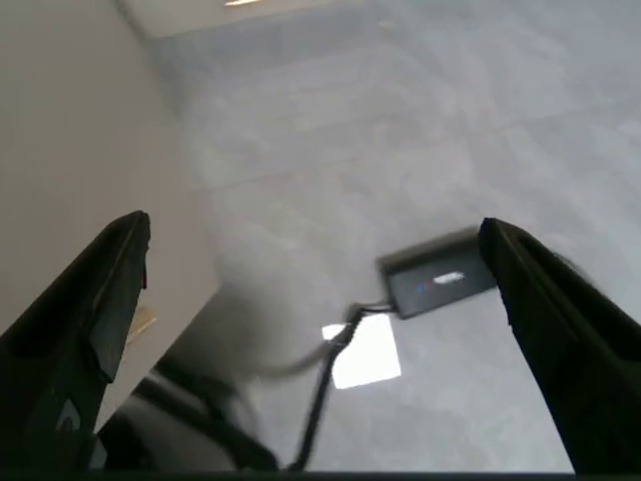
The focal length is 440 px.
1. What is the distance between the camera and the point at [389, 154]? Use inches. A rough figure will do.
roughly 31 in
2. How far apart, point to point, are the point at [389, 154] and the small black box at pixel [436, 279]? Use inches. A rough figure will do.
roughly 9 in
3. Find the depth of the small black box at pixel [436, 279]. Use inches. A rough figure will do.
roughly 30 in
